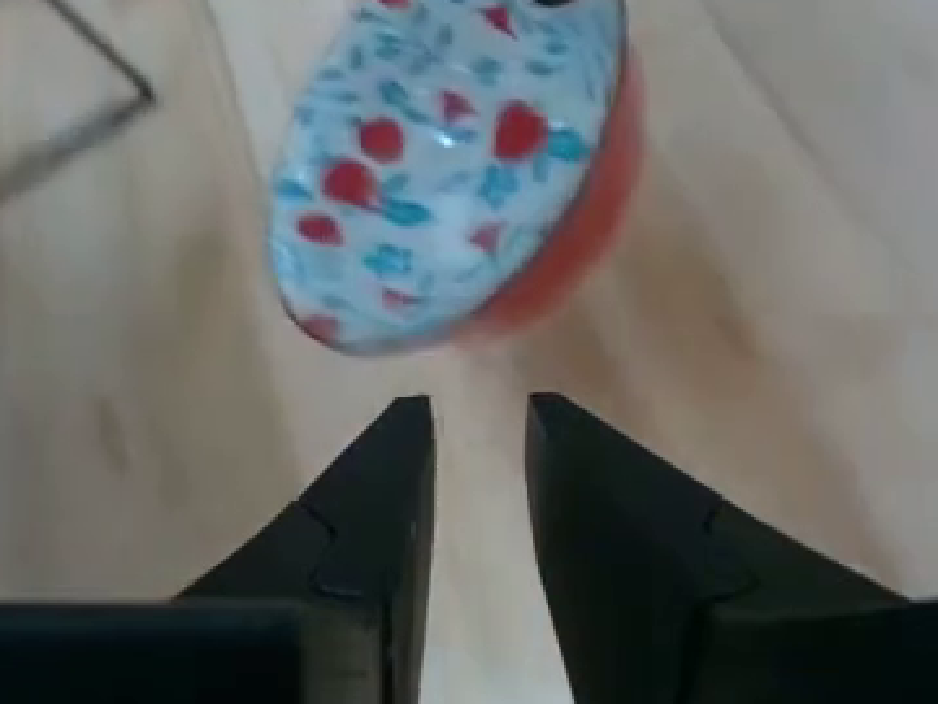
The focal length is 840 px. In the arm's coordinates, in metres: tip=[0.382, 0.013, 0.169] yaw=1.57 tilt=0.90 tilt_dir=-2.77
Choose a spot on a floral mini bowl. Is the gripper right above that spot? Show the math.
Floral mini bowl: at (450, 183)
Spot straight below the gripper: (691, 594)
Offset right in the picture ~ -0.040 m
Offset up in the picture ~ 0.110 m
Picture right, in the arm's axes = (cos(yaw), sin(yaw)) = (cos(1.57), sin(1.57)) = (0.001, 1.000)
Picture up, in the arm's axes = (-sin(yaw), cos(yaw)) = (-1.000, 0.001)
Move = offset right * picture right + offset up * picture up = -0.040 * (0.001, 1.000) + 0.110 * (-1.000, 0.001) = (-0.110, -0.040) m
Target = tip + move = (0.382, 0.013) + (-0.110, -0.040) = (0.272, -0.027) m
Length of the move = sqrt((-0.110)**2 + (-0.040)**2) = 0.117 m
Lined up (within 0.02 m)? 0.117 >= 0.02, so no
